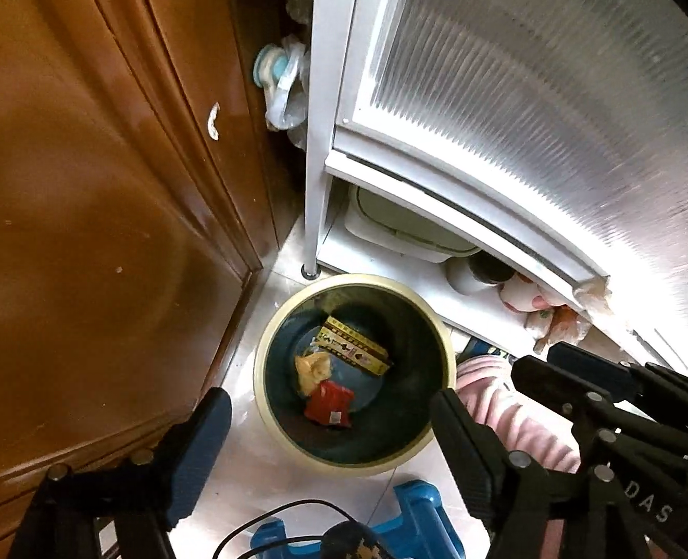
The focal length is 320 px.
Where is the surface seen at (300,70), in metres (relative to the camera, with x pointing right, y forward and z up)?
(-0.029, 0.195, 0.151)

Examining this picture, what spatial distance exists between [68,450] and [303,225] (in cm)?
54.4

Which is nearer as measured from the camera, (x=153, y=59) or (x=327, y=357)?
(x=153, y=59)

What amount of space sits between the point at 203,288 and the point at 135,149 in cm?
19.1

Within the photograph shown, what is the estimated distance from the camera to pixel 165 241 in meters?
0.190

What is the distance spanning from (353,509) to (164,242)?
2.001 ft

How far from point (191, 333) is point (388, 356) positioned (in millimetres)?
355

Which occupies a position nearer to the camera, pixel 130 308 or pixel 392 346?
pixel 130 308

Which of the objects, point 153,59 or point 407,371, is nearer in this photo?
point 153,59

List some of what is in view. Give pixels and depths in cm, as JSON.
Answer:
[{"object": "blue plastic stool", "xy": [412, 525], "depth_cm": 41.2}, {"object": "yellow wrapper", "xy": [313, 369], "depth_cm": 53.6}, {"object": "white cabinet", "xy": [537, 114], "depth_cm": 13.4}, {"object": "bin", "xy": [272, 426], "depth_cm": 32.6}, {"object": "pale tiled floor", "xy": [246, 458], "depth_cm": 52.7}, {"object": "brown wooden door", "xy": [69, 218], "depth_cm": 9.7}]

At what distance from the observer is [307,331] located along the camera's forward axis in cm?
55.0

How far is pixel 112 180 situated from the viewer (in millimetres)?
117

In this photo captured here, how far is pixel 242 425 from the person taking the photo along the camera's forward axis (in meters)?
0.540

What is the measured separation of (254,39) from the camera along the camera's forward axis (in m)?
0.159

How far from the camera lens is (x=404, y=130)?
0.615 feet

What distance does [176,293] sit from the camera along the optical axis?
23.7 cm

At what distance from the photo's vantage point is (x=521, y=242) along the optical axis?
228 mm

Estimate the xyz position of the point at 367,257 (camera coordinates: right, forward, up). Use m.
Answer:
(0.038, 0.517, 0.036)
